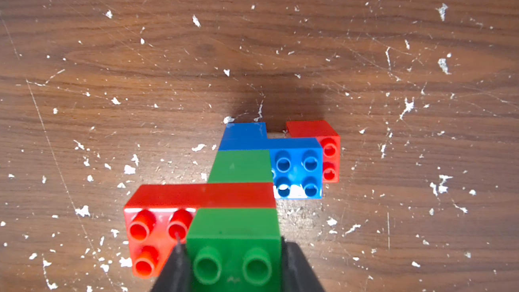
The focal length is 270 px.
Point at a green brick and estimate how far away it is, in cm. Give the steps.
Location: (237, 165)
Edge pixels: (212, 166), (270, 166)
Apparent size = 270 − 212 = 58 px
True size ≈ 3.0 cm
Distance from the camera = focal length × true size / apparent size = 270 × 3.0 / 58 = 14.0 cm
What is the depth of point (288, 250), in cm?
8.1
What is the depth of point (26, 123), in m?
0.237
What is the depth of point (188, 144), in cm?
22.6
